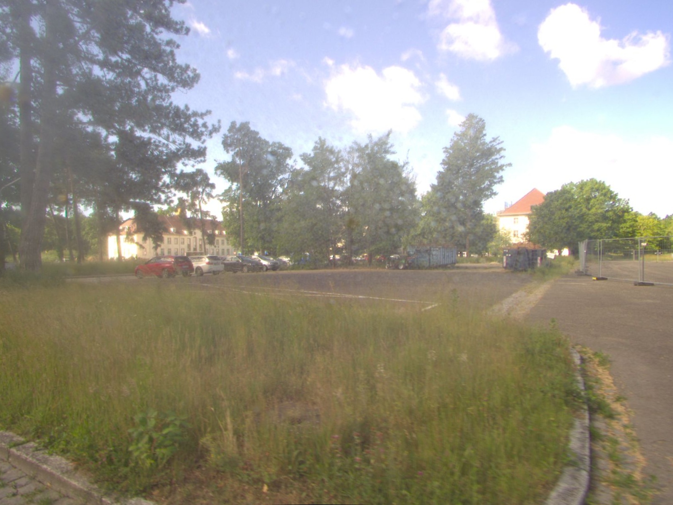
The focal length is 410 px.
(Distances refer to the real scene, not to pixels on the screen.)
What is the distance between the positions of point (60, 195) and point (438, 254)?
64523mm

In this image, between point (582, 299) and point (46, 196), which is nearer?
point (582, 299)

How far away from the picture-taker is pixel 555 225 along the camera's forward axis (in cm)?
6780

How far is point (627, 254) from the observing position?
19.3 meters

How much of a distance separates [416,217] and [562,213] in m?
48.3

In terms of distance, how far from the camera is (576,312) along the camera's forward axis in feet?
34.6

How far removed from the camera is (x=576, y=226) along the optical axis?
72.7 m

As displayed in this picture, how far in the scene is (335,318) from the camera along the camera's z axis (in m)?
5.42

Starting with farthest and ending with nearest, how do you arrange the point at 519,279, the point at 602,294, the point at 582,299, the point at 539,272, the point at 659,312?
the point at 539,272 → the point at 519,279 → the point at 602,294 → the point at 582,299 → the point at 659,312

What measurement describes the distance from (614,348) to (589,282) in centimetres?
1594

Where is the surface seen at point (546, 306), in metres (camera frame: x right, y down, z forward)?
(5.91, 1.46, 11.92)

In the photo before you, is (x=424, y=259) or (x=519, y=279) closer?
(x=519, y=279)

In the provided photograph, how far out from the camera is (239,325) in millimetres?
5408

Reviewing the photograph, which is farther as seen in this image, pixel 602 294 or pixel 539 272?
pixel 539 272

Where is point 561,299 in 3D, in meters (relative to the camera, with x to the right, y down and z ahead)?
(7.04, 1.44, 13.28)

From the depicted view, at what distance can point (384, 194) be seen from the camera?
3078cm

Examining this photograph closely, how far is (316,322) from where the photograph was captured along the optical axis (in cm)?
582

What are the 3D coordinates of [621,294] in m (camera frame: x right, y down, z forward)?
(9.94, 1.40, 14.85)

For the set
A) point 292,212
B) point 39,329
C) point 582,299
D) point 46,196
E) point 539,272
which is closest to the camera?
point 39,329

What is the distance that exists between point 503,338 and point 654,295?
37.8 ft

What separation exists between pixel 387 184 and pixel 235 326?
97.3ft

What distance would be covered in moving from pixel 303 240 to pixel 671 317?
28.6 metres

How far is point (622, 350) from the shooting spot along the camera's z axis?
261 inches
